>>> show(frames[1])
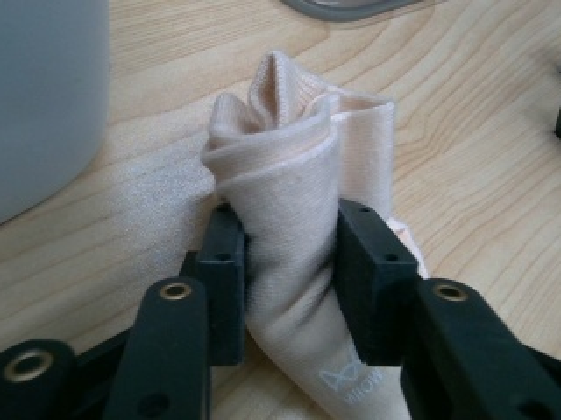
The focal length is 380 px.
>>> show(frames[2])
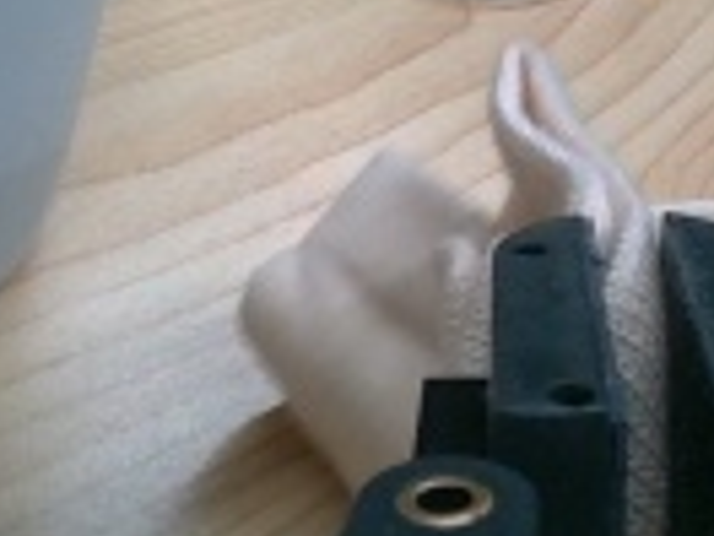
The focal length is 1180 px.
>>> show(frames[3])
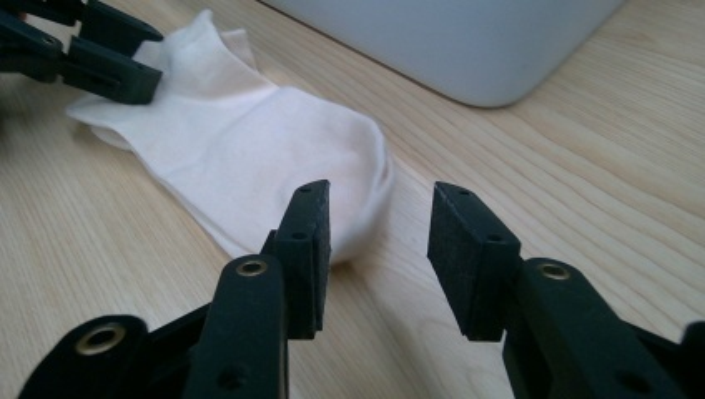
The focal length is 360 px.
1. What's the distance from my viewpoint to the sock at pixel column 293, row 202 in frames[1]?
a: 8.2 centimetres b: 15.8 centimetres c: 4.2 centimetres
a
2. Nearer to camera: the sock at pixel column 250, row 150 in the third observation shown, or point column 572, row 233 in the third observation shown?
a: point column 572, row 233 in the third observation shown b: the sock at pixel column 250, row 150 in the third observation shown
a
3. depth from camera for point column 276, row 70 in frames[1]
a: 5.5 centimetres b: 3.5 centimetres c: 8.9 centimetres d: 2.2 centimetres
c
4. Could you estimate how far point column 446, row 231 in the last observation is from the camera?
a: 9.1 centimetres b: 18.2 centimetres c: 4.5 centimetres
a
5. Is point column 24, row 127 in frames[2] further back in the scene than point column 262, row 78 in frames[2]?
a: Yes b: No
b
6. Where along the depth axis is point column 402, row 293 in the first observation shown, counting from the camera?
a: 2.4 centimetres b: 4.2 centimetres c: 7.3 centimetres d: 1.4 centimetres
c
